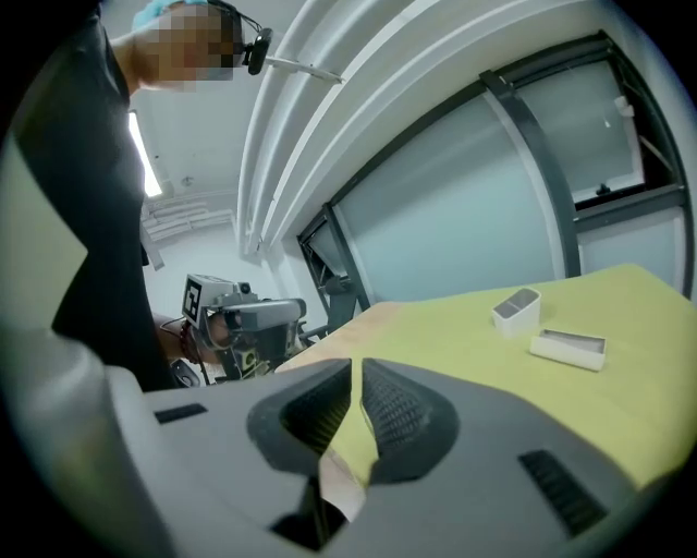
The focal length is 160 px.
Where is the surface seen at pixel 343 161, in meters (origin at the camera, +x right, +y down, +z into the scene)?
(-0.068, -0.801, 1.024)

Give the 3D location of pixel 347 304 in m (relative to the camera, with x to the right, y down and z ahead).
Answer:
(-0.045, 0.254, 1.404)

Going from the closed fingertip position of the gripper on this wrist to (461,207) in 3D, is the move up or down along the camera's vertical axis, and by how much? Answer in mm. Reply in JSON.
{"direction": "up", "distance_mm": 464}

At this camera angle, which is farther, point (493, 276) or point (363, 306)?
point (363, 306)

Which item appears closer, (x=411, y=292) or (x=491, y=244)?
(x=491, y=244)

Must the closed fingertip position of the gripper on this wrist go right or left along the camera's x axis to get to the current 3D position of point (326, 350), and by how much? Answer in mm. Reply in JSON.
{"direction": "left", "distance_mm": 115}

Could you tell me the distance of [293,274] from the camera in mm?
2156

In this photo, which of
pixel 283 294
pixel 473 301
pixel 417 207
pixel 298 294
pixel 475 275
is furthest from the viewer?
pixel 283 294

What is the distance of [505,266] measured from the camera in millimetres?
765

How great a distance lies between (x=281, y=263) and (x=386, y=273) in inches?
64.42

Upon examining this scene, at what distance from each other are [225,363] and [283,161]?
131.5 cm

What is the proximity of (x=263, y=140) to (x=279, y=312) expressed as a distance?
1128 millimetres

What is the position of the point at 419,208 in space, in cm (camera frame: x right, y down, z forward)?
(46.2, -46.2, 104.8)

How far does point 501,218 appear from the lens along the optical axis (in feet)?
2.31

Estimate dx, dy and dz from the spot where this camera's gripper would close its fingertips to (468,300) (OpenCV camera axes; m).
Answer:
(0.504, 0.055, 0.510)

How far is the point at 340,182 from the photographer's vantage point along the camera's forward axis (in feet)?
4.26

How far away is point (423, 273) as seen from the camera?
120.4 cm

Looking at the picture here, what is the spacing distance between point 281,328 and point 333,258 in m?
2.00

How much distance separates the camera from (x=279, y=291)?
2524 mm

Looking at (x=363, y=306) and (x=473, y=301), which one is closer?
(x=473, y=301)

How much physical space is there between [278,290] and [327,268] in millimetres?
896

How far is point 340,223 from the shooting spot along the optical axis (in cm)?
165.0

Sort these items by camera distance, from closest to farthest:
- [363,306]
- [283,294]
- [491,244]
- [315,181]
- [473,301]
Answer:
[473,301]
[491,244]
[315,181]
[363,306]
[283,294]

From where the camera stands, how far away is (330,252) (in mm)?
2110

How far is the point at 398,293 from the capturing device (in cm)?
145.4

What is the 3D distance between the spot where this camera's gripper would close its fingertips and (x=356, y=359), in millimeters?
502

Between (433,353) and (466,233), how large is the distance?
0.82 metres
